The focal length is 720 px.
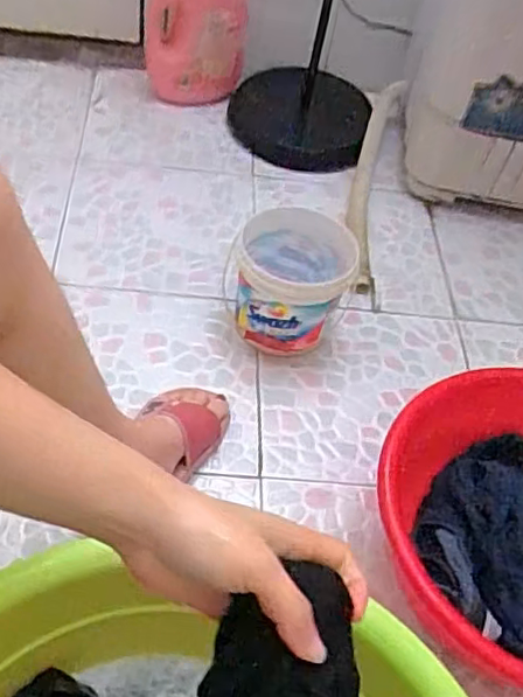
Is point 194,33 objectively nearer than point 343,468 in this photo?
No

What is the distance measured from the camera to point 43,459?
1.151ft

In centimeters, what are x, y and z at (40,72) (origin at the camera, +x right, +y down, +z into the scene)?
(-37.5, -45.7, 125.2)

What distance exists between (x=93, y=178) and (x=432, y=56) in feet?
1.896

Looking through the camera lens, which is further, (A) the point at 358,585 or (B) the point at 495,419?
(B) the point at 495,419

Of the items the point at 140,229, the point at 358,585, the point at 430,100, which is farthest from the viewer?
the point at 430,100

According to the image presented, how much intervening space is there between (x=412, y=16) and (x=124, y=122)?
500 millimetres

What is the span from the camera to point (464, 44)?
1.210m

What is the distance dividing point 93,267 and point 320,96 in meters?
0.550

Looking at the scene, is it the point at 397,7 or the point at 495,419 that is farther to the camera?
the point at 397,7

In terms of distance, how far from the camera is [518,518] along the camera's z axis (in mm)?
762

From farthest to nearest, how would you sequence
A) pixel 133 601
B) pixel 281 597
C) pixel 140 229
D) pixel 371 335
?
pixel 140 229 > pixel 371 335 > pixel 133 601 > pixel 281 597

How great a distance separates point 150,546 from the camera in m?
0.363

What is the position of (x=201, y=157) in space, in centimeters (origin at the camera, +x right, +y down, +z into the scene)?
(-10.3, -31.2, 123.6)

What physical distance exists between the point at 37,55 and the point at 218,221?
0.446m

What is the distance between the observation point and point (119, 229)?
3.657 feet

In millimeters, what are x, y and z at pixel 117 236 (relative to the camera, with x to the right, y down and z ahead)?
(-219, -165, 1100)

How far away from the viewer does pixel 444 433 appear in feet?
2.665

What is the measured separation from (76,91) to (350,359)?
25.93 inches

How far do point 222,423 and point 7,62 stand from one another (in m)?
0.790

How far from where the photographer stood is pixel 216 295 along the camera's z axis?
102.6cm

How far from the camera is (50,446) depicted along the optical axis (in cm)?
35.2

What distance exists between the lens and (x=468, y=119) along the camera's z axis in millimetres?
1109
